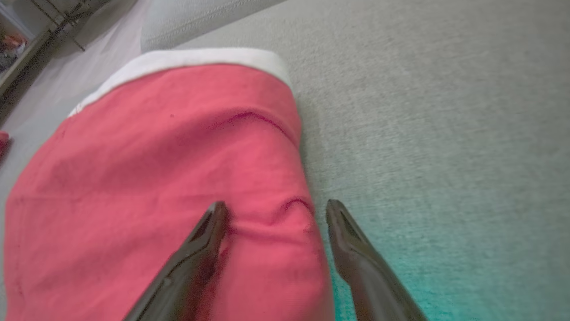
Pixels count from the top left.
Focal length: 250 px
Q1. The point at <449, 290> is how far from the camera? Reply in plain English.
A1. It's about 3.5 inches away.

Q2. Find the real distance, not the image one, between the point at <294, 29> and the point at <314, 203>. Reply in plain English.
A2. It's about 6.3 inches.

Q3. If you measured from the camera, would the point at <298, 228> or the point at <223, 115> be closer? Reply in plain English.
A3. The closer one is the point at <298, 228>.

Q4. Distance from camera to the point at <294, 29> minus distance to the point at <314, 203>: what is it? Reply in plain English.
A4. About 3.8 inches.

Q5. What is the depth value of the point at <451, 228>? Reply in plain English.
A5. Somewhere near 3.9 inches.

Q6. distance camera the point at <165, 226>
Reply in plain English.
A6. Close to 3.7 inches.

